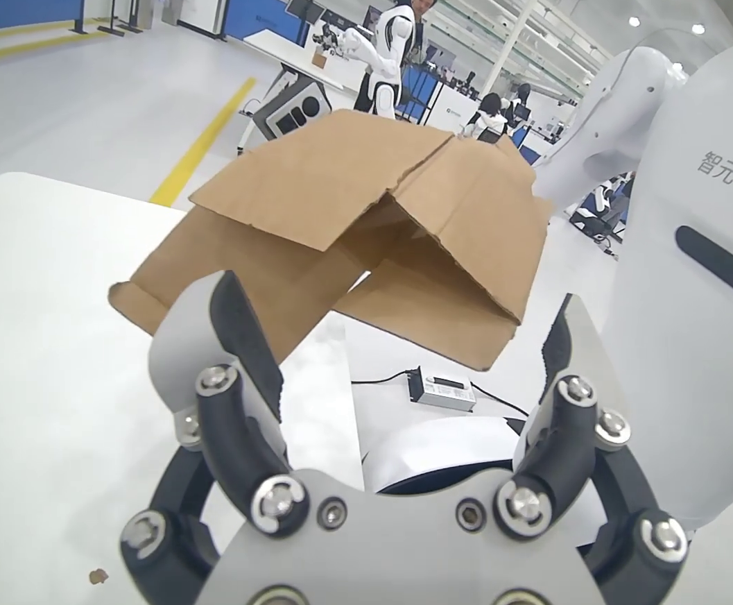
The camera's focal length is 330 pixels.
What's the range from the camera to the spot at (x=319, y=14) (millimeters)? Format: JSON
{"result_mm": 3552}
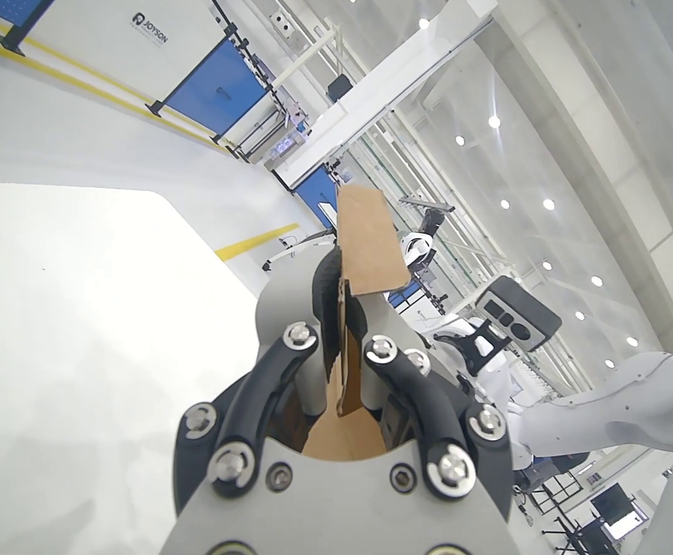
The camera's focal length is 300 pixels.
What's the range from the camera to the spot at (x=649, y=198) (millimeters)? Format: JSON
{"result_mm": 3363}
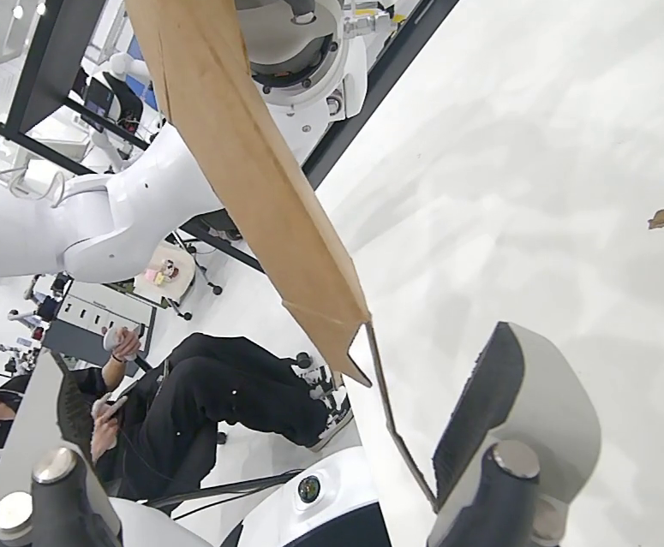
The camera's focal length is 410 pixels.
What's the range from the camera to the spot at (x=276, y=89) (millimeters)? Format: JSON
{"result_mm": 288}
